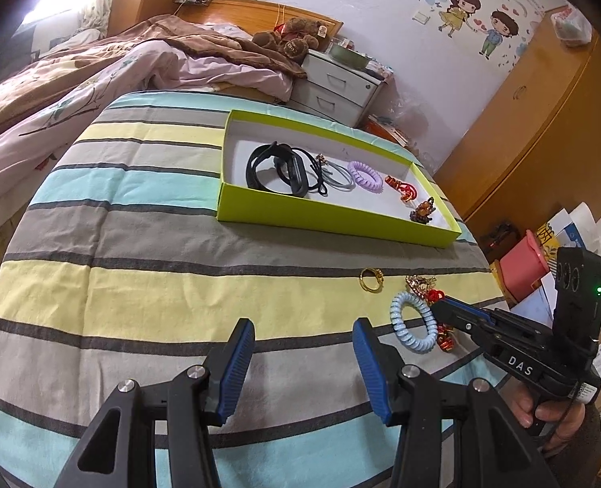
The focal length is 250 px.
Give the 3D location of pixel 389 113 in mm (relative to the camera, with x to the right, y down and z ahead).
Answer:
(562, -849, 1353)

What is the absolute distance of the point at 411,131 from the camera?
55.84 inches

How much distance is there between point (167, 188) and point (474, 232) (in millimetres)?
1098

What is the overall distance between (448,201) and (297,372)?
422 mm

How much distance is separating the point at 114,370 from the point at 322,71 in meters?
1.322

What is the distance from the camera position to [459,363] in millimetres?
172

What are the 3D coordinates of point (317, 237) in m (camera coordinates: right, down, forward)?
(0.015, -0.006, 0.206)

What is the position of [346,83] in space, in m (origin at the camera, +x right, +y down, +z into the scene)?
(0.221, -0.791, 1.013)

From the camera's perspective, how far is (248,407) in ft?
0.349

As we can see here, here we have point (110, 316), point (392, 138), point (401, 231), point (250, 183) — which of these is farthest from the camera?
point (392, 138)

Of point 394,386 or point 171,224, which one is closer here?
point 394,386

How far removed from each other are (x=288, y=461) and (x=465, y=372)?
6.93 inches

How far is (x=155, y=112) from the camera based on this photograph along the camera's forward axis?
251mm

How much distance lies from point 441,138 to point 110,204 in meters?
1.776

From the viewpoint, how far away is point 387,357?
0.084 metres

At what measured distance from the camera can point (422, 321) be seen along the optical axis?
19.1 centimetres

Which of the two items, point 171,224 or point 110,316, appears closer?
point 110,316

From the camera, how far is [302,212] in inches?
7.37

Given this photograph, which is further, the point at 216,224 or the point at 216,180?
the point at 216,180

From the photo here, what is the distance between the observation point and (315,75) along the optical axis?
3.396ft

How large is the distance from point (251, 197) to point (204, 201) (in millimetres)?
47

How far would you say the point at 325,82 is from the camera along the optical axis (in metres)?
1.046

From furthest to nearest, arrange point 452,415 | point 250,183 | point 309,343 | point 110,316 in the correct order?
point 250,183 → point 309,343 → point 110,316 → point 452,415
